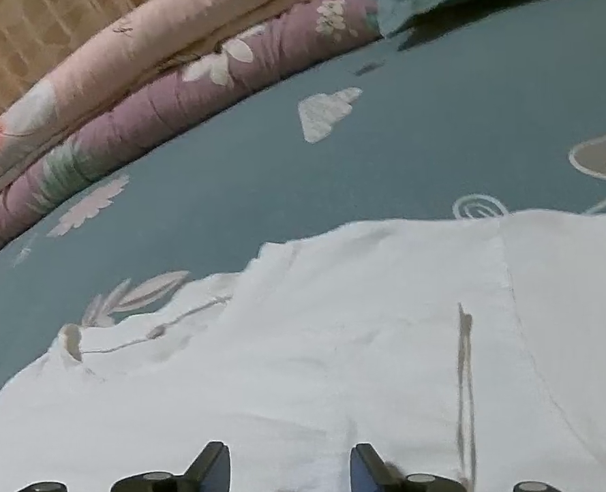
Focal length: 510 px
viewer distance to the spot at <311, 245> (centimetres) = 27
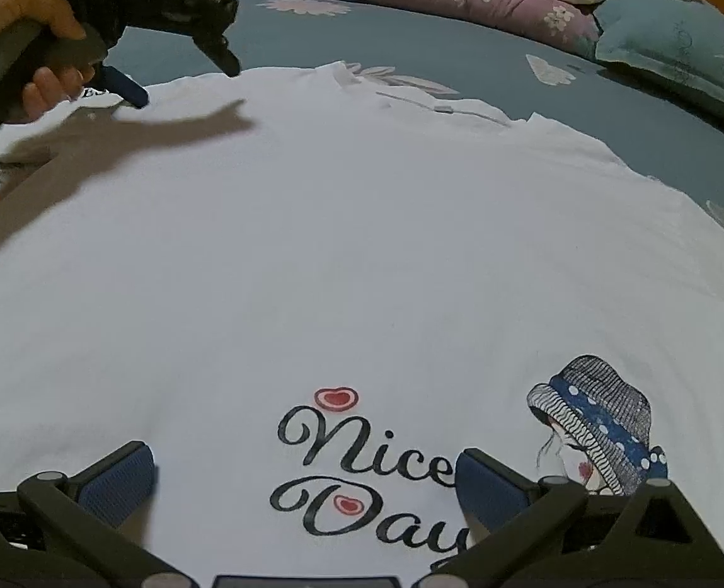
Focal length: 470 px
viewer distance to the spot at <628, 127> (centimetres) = 42
